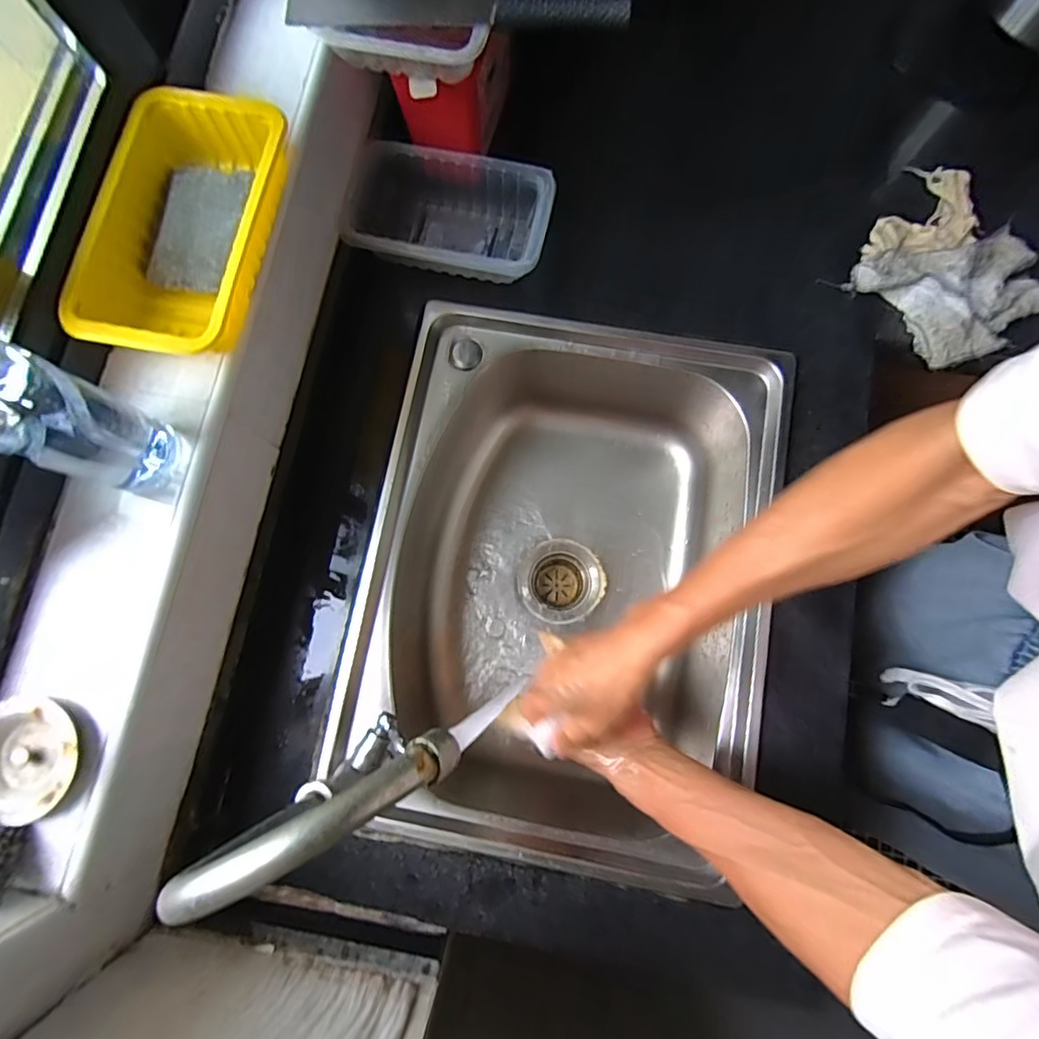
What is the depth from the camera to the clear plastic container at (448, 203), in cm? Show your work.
Edges: (348, 195), (547, 230)
Real span parallel to the image plane ≈ 22.6 cm
Span in the image = √((547 - 348)² + (230 - 195)²) = 202 px
Focal length ≈ 530 px
Depth = focal length × real span / span in the image = 530 × 22.6 / 202 = 59.3 cm
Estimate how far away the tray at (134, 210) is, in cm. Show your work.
Edges: (213, 92), (137, 351)
Real span parallel to the image plane ≈ 21.9 cm
Span in the image = √((213 - 137)² + (351 - 92)²) = 270 px
Depth = focal length × real span / span in the image = 530 × 21.9 / 270 = 43.0 cm
